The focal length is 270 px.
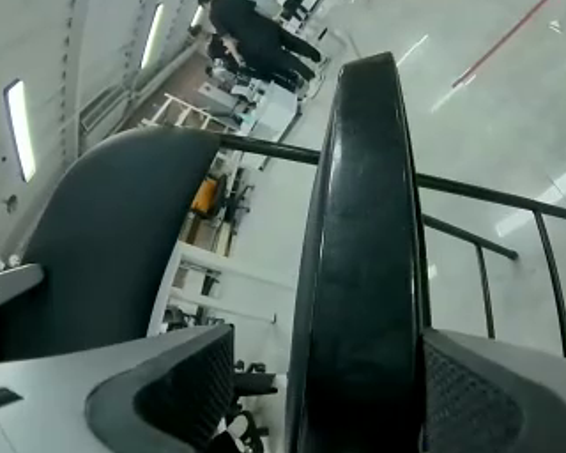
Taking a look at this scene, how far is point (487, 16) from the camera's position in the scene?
0.789m

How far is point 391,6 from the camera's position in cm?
175.3

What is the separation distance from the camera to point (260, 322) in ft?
6.222

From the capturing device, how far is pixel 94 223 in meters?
0.302

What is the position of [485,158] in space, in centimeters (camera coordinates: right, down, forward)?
(66.1, -21.6, 70.9)

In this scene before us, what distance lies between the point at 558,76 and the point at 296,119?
103.94 inches

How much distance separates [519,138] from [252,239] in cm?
247.3

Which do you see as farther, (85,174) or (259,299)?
(259,299)

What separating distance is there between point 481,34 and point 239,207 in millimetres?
3208

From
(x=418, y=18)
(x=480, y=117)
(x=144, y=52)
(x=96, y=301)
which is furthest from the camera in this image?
(x=144, y=52)

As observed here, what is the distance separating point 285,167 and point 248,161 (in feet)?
3.149

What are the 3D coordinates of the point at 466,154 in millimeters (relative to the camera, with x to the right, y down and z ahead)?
(639, -246, 784)

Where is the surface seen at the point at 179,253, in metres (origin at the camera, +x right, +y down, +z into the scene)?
(-0.421, 0.114, 1.083)

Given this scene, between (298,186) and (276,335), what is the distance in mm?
1135

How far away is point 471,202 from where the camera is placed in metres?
0.723

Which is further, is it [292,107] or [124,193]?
[292,107]

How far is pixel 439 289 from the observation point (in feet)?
2.450

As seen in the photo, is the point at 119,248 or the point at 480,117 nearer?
the point at 119,248

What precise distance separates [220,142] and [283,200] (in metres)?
1.997

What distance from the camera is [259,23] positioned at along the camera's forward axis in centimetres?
230.8

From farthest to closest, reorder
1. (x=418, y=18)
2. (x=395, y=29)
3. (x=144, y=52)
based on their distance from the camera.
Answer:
(x=144, y=52) > (x=395, y=29) > (x=418, y=18)

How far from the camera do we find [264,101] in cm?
276.5

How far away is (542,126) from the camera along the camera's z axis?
0.535 m
